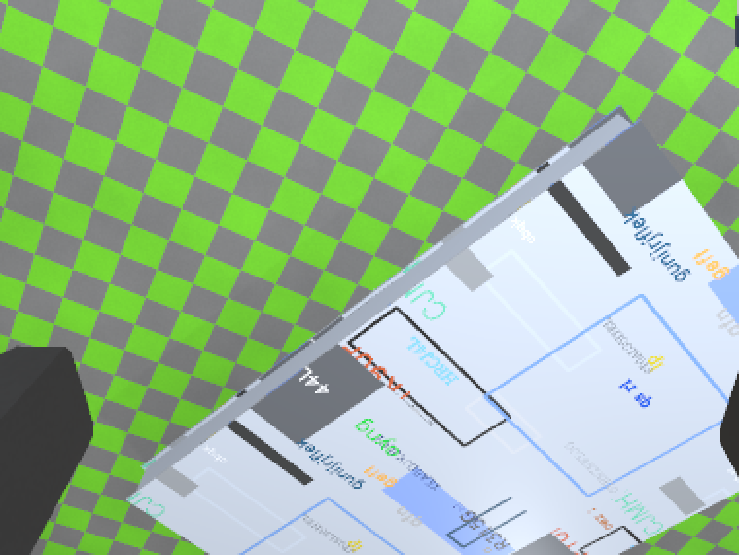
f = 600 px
> Which of the spot at (x=277, y=524) and the spot at (x=310, y=263) is at the greater distance from the camera?
[a] the spot at (x=277, y=524) [b] the spot at (x=310, y=263)
[a] the spot at (x=277, y=524)
> How far away does the book at pixel (x=487, y=409) sit from the point where this was shot?
[a] 218 millimetres [b] 354 millimetres
[a] 218 millimetres
> Estimate the distance between the camera and the spot at (x=438, y=232).
[a] 401 millimetres [b] 200 millimetres [c] 283 millimetres [d] 566 millimetres
[b] 200 millimetres
> Give me the range from the camera to the spot at (x=578, y=382).
[a] 61 millimetres [b] 211 millimetres [c] 113 millimetres [d] 392 millimetres
[b] 211 millimetres
> For this image, determine the depth of the spot at (x=187, y=209).
[a] 866 millimetres [b] 198 millimetres [c] 414 millimetres [d] 1809 millimetres
[b] 198 millimetres
